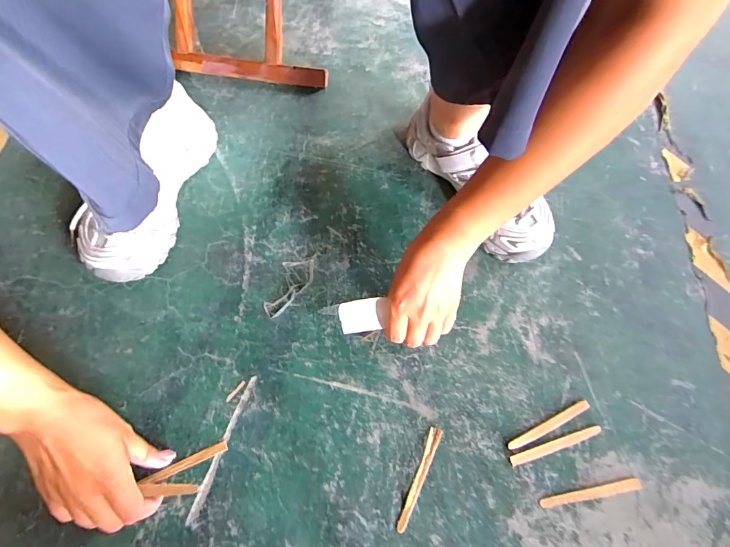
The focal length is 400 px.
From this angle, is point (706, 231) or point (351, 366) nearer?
point (351, 366)

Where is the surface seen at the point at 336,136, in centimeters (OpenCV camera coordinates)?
(-4.3, -21.0, 60.9)

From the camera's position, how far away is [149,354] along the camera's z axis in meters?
0.460

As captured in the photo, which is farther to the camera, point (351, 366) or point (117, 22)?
point (351, 366)

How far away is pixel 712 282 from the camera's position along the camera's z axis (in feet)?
1.746

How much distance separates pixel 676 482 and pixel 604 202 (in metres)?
0.366

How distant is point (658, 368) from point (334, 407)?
396 mm

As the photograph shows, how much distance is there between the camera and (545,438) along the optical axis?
1.459 ft

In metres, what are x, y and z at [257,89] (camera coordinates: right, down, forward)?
(-0.175, -0.300, 0.649)

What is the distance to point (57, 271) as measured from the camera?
50.0 cm

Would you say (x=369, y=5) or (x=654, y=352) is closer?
(x=654, y=352)

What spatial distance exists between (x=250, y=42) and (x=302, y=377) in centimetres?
60.0

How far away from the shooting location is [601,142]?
0.301 metres

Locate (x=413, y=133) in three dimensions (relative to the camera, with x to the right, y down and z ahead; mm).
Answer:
(69, -202, 574)

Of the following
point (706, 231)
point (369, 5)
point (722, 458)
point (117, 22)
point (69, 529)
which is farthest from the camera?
point (369, 5)

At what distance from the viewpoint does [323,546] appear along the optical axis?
389 mm

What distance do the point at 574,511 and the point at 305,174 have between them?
20.51 inches

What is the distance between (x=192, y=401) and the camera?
1.444 ft

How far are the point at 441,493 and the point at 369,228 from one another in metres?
0.327

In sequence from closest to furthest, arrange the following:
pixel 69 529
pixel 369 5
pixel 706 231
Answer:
pixel 69 529, pixel 706 231, pixel 369 5

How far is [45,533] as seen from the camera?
0.386 m

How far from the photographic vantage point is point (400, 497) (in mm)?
411

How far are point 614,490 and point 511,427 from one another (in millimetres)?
120
